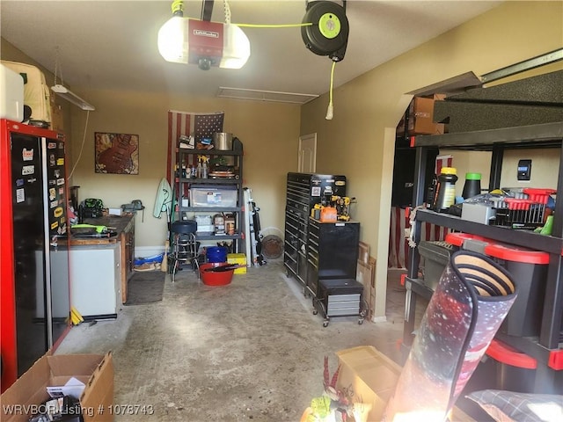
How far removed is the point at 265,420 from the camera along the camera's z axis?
219 cm

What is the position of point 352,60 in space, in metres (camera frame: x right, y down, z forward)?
(0.65, -1.39, 3.34)

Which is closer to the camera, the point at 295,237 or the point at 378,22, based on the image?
the point at 378,22

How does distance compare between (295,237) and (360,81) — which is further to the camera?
(295,237)

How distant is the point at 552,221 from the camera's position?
4.26ft

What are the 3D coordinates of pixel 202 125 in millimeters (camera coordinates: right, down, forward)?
(-1184, -1290, 5461)

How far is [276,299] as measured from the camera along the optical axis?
4.23 m

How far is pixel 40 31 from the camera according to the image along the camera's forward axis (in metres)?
2.88

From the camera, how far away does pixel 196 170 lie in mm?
5258

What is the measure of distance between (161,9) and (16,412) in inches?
94.5

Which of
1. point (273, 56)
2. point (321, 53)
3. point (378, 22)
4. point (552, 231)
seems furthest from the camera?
point (273, 56)

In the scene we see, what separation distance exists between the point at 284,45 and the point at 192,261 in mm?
3338

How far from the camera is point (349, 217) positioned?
4.09 m

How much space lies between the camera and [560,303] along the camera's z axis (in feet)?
4.06

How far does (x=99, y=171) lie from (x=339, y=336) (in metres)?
4.15

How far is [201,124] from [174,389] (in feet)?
12.9

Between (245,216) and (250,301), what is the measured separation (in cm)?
170

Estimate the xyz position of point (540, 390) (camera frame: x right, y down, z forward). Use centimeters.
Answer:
(94, 65, 131)

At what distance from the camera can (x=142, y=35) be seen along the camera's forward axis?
9.35 feet

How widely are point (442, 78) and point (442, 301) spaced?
2.18 m

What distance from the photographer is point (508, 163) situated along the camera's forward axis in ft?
6.92

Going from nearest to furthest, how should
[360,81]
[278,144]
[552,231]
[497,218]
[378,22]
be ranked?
[552,231] < [497,218] < [378,22] < [360,81] < [278,144]
